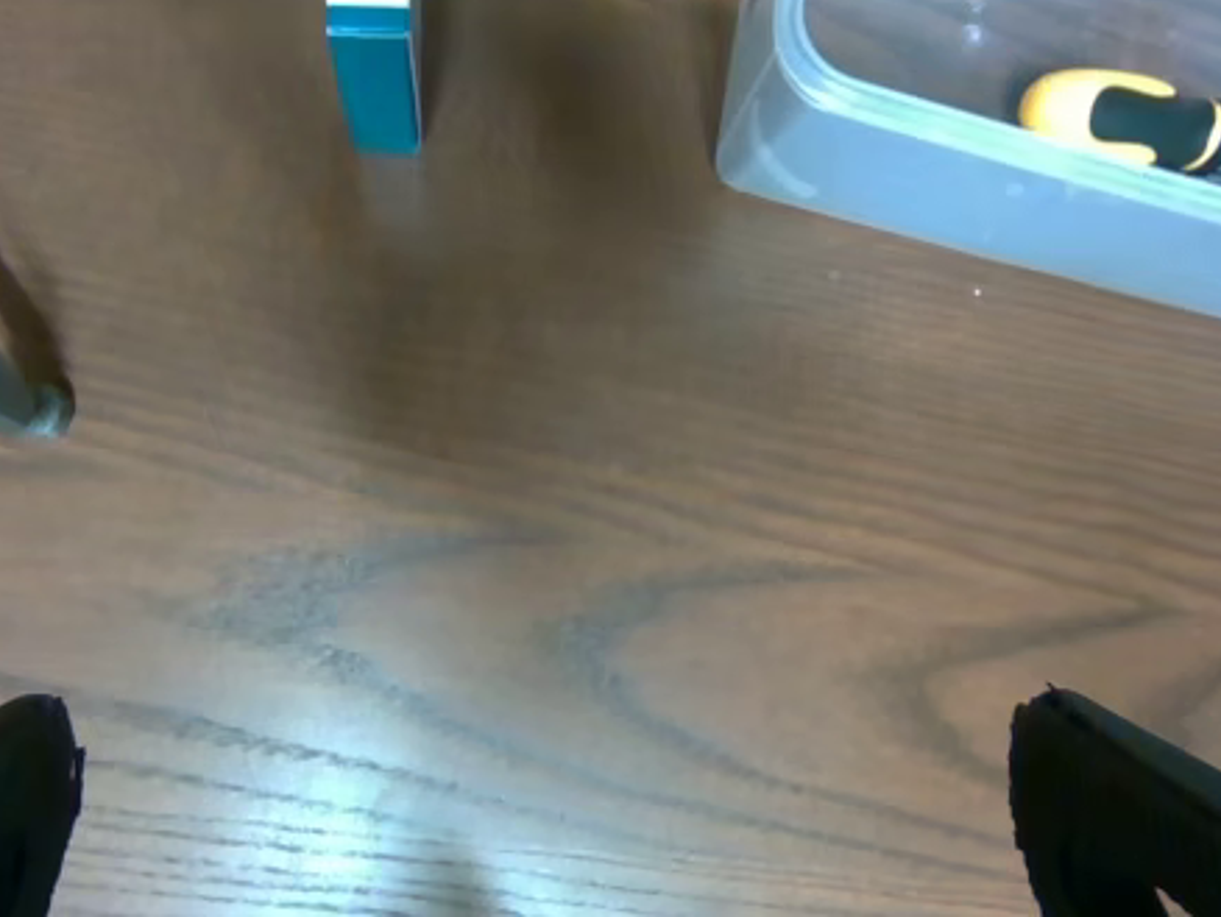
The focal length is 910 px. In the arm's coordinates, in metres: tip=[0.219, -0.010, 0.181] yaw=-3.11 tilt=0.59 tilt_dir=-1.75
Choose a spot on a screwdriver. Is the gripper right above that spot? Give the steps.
Screwdriver: pixel (1113, 112)
Spot straight below the gripper: (477, 595)
Error right in the picture ≈ 0.202 m
Error up in the picture ≈ 0.156 m
Picture right, in the arm's axes = (cos(yaw), sin(yaw)) = (cos(-3.11), sin(-3.11)) = (-1.000, -0.032)
Picture up, in the arm's axes = (-sin(yaw), cos(yaw)) = (0.032, -1.000)
Move = error right * picture right + error up * picture up = 0.202 * (-1.000, -0.032) + 0.156 * (0.032, -1.000) = (-0.197, -0.162) m
Goal = tip + move = (0.219, -0.010) + (-0.197, -0.162) = (0.022, -0.172) m
Length of the move = sqrt((-0.197)^2 + (-0.162)^2) = 0.255 m
Lined up (within 0.02 m)? 0.255 >= 0.02, so no
